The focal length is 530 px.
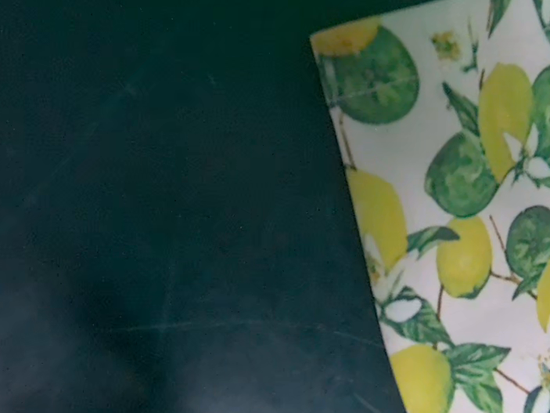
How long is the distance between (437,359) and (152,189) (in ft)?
0.252

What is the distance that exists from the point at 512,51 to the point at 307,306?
78 millimetres

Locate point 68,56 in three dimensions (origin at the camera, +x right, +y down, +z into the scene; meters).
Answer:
(-0.034, -0.024, 0.115)

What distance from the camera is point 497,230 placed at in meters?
0.130

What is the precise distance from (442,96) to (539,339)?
70mm

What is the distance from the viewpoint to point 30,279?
117 millimetres

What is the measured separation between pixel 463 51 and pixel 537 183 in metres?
0.038

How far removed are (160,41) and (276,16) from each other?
2.3 centimetres

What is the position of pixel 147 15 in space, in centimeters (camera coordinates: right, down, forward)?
(-2.2, -3.3, 11.6)

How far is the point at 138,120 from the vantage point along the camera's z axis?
0.117 metres

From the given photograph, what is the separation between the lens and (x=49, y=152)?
0.379 feet

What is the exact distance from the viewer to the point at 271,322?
0.125 meters

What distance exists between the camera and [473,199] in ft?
0.423

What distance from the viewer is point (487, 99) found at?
0.416 ft

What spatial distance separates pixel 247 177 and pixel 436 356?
2.50 inches

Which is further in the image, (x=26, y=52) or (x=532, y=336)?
(x=532, y=336)

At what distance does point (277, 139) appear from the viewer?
12.2cm

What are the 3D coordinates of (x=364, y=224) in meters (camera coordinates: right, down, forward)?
(0.021, 0.004, 0.126)

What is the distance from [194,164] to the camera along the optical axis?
12.0 cm
